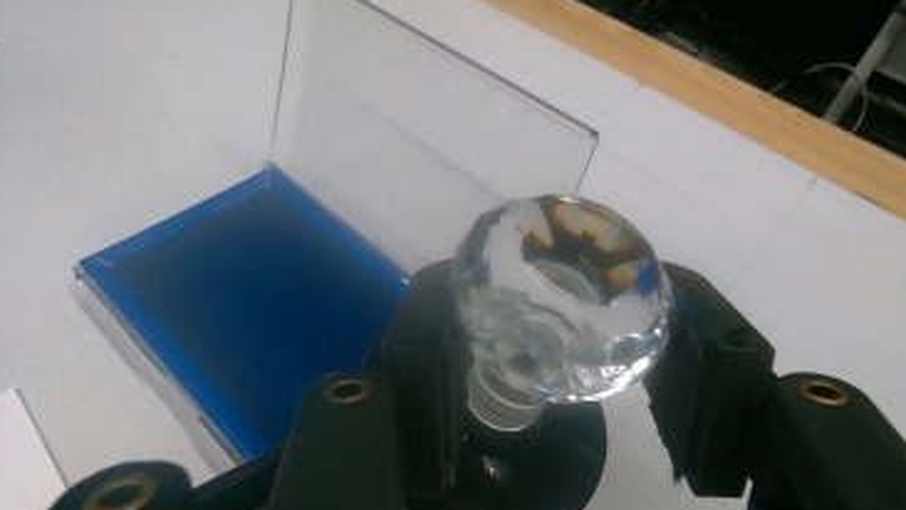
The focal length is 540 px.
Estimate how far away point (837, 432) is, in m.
0.062
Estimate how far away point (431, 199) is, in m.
0.214
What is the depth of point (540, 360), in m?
0.080
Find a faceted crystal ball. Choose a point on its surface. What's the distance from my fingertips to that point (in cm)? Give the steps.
Where the fingertips would meet: at (551, 320), depth ≈ 11.2 cm
Faceted crystal ball: at (558, 278), depth ≈ 8.5 cm
Forward = object depth − fingertip depth = 8.5 − 11.2 = -2.7 cm
Right of the fingertips ≈ -0.1 cm
Down from the fingertips ≈ -0.8 cm
Straight-line distance = √(forward² + right² + down²) = √((-2.7)² + (-0.1)² + (-0.8)²) = 2.8 cm
